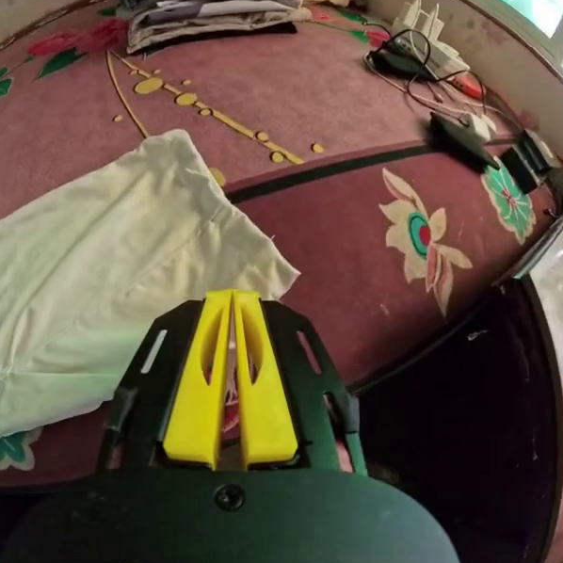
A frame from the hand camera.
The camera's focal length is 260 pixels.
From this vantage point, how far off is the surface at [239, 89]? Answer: about 17 in
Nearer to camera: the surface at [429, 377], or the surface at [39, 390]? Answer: the surface at [39, 390]
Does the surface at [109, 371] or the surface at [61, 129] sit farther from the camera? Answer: the surface at [61, 129]
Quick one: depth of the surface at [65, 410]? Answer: about 8 in
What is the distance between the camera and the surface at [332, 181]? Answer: about 15 in
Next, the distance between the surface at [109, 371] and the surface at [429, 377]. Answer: about 16 in
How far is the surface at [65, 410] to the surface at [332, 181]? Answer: about 18 in
